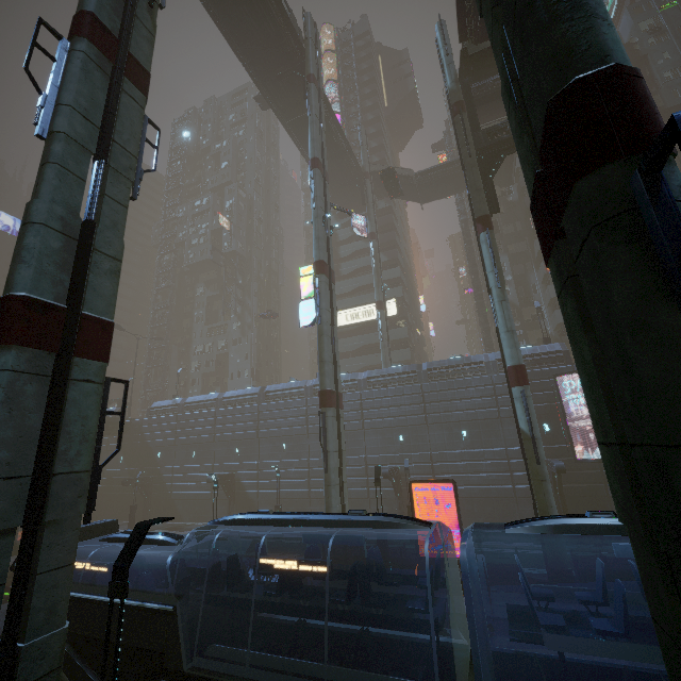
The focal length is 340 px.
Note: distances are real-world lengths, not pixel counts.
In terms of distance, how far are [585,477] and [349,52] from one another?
72.1 meters

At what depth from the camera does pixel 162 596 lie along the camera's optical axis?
340 inches

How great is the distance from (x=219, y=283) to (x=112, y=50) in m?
57.4

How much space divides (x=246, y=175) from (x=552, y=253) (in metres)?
76.5

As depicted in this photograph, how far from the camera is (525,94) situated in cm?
466

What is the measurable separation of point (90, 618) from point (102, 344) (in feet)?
24.8

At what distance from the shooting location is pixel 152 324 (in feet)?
216

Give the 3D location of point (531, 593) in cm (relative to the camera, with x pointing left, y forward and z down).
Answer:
(-400, 714, 530)

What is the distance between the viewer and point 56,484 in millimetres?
7137

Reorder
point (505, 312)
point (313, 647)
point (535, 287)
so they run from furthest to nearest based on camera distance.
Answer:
point (535, 287) > point (505, 312) > point (313, 647)

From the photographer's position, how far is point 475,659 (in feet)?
19.6

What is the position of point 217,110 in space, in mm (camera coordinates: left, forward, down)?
(28807, 79812, -53998)

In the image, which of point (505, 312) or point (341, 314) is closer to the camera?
point (505, 312)

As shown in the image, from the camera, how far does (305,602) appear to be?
8.63 m

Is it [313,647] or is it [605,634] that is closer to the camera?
[605,634]

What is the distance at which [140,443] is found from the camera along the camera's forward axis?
141ft

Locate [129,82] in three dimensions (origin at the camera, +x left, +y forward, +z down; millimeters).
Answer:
(6639, 10703, -8111)

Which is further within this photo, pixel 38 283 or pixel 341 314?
pixel 341 314

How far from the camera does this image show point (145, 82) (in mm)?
11273

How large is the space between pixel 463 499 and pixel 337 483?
1388 cm

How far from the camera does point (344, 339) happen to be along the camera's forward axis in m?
48.7

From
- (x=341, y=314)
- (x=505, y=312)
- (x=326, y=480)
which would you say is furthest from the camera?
(x=341, y=314)

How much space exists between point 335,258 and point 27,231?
1845 inches
